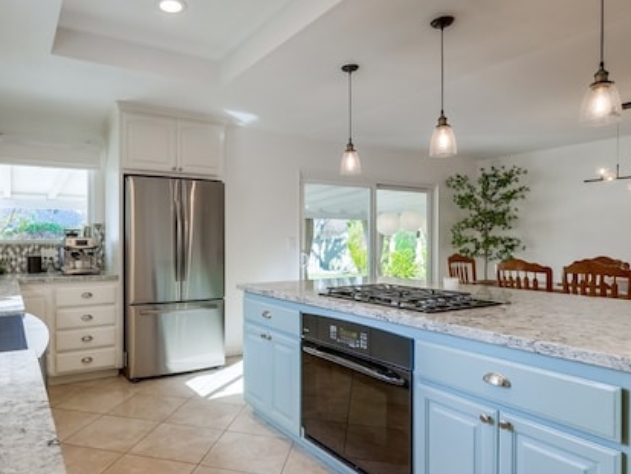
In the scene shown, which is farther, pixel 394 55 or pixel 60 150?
pixel 60 150

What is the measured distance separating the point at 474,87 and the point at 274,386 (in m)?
2.62

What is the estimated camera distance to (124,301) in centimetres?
353

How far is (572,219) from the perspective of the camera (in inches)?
228

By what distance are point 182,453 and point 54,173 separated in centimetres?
298

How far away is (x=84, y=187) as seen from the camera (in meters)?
4.09

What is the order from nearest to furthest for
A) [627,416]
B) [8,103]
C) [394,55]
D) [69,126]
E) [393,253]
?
[627,416], [394,55], [8,103], [69,126], [393,253]

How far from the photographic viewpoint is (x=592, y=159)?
5652 mm

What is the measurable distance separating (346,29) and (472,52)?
89 cm

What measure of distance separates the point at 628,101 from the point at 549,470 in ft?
12.3

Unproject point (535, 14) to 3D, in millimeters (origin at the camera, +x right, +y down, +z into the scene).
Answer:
(1071, -1108, 2436)

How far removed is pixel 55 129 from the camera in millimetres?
3889

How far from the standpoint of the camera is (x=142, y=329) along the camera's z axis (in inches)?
136

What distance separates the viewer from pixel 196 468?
7.17 feet

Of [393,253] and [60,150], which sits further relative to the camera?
[393,253]

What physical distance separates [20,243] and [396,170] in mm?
4245

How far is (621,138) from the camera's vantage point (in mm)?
5438

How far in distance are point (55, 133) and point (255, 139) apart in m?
1.92

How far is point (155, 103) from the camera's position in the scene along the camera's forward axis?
351 centimetres

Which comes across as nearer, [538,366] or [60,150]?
[538,366]

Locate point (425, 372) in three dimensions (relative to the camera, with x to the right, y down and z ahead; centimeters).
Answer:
(40, 52, 175)

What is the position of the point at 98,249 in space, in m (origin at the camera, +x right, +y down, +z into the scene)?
(-2.08, 0.12, 3.95)

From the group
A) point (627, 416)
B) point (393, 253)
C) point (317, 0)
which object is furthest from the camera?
point (393, 253)
